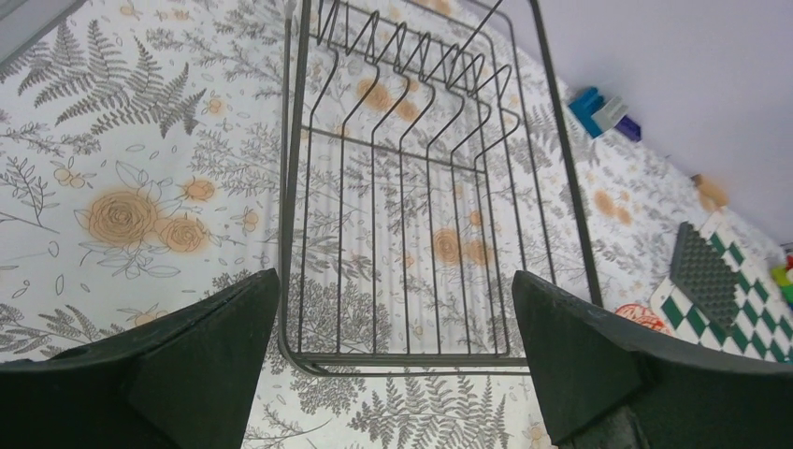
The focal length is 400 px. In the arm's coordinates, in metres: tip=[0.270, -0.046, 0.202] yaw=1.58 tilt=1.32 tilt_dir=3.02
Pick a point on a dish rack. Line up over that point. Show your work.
Dish rack: at (411, 226)
Spot straight below the gripper: (278, 342)
Offset right in the picture ≈ 0.115 m
Offset up in the picture ≈ 0.119 m
Picture right, in the arm's axes = (cos(yaw), sin(yaw)) = (cos(1.58), sin(1.58)) = (-0.009, 1.000)
Picture up, in the arm's axes = (-sin(yaw), cos(yaw)) = (-1.000, -0.009)
Move = offset right · picture right + offset up · picture up = 0.115 · (-0.009, 1.000) + 0.119 · (-1.000, -0.009) = (-0.120, 0.114) m
New position = tip + move = (0.270, -0.046) + (-0.120, 0.114) = (0.150, 0.068) m
Length of the move = √((-0.120)² + 0.114²) = 0.166 m
Lined up before the move (within 0.02 m)? 0.166 ≥ 0.02, so no
